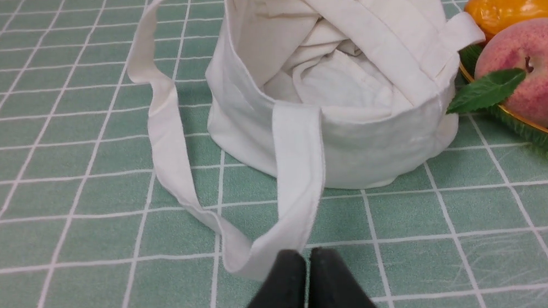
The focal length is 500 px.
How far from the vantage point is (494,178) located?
328 mm

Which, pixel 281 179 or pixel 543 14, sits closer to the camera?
pixel 281 179

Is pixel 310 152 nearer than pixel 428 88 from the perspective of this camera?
Yes

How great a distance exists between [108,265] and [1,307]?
57 millimetres

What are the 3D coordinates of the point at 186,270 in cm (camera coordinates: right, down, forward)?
(-5.0, 6.7, 28.7)

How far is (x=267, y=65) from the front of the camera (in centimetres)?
40.7

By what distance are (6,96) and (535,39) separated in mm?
411

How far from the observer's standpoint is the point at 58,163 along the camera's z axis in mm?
364

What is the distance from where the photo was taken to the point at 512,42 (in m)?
0.33

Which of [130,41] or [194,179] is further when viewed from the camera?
[130,41]

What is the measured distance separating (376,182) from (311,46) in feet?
0.57

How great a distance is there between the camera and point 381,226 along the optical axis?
30.3 cm

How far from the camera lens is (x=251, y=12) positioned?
41.0 centimetres

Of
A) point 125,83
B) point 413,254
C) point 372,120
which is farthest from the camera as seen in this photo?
point 125,83

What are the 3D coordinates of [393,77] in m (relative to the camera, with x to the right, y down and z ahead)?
(0.094, -0.060, 0.389)

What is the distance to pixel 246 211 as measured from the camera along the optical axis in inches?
12.53

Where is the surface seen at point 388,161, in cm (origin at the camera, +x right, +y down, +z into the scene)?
(6.7, 0.4, 28.7)

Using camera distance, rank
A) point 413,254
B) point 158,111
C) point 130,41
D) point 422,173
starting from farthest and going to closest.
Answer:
point 130,41, point 158,111, point 422,173, point 413,254

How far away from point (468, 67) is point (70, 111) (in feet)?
1.04

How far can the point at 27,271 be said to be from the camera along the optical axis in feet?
0.96

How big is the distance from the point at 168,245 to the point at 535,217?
22.4 centimetres

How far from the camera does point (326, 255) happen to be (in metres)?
0.11
